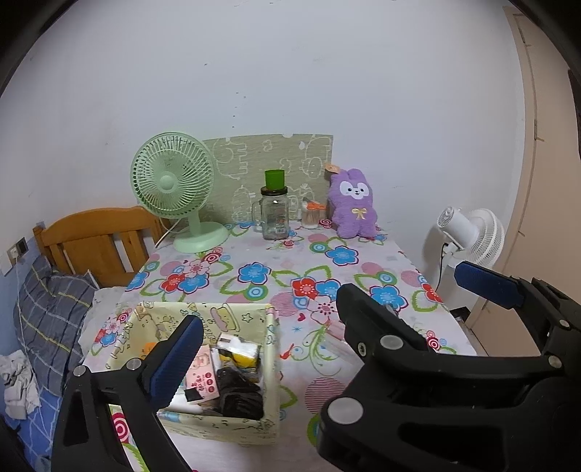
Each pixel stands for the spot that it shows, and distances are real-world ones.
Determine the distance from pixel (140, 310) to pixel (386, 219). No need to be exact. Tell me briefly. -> Just about 80 cm.
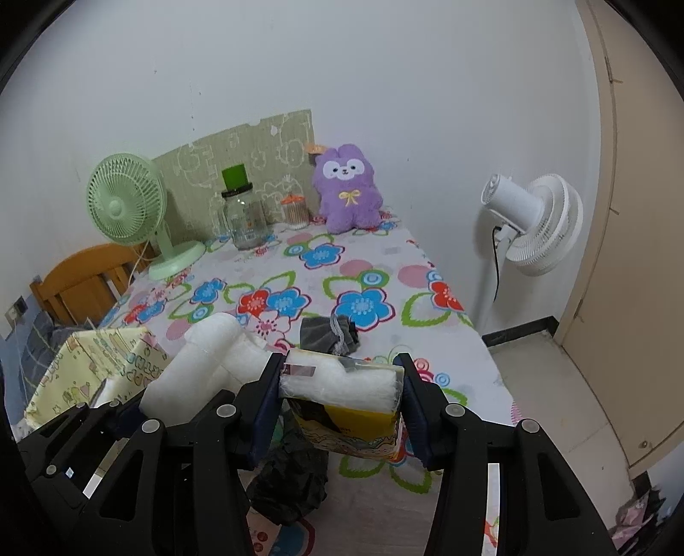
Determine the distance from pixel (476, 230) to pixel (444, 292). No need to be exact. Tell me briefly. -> Just about 52 cm.
